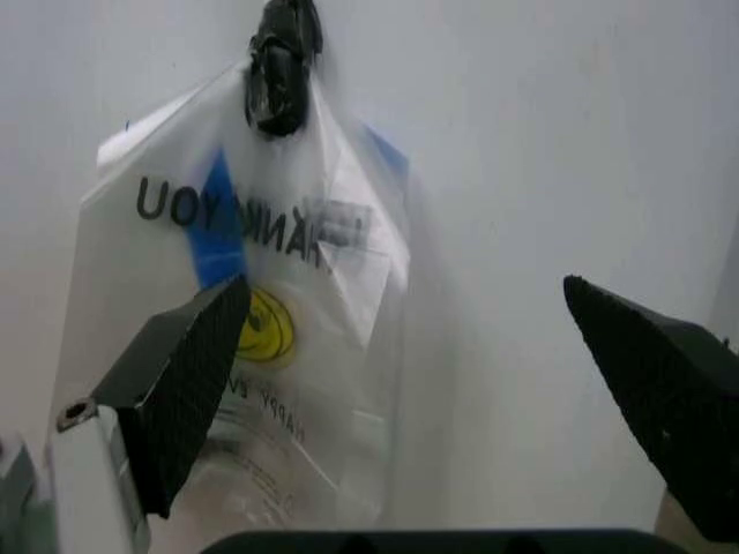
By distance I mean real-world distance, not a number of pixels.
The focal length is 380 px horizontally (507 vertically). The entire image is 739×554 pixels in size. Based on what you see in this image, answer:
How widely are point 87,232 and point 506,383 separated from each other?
46.0 cm

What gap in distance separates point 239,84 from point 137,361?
34.9 centimetres

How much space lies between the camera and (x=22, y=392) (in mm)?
465

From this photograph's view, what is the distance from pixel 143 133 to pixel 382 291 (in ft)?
0.850

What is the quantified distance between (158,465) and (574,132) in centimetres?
44.6

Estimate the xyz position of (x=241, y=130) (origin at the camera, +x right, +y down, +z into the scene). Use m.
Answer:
(-0.129, -0.114, 0.386)

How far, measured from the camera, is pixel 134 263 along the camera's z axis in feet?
1.237

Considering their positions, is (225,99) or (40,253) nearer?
(225,99)

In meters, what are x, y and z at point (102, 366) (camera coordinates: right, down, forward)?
(-0.276, 0.068, 0.387)

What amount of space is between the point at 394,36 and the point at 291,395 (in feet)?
1.001

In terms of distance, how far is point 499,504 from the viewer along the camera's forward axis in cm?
46.2

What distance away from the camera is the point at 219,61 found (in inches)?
15.97

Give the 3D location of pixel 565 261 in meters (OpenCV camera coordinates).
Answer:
(0.223, -0.015, 0.421)

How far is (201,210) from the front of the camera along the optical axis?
38.8 centimetres

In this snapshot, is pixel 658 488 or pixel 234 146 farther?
pixel 658 488

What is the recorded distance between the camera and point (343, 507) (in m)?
0.378

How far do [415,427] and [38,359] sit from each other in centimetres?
46.8

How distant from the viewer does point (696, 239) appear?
0.414 metres

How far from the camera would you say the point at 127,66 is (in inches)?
16.13

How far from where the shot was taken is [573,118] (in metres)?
0.401
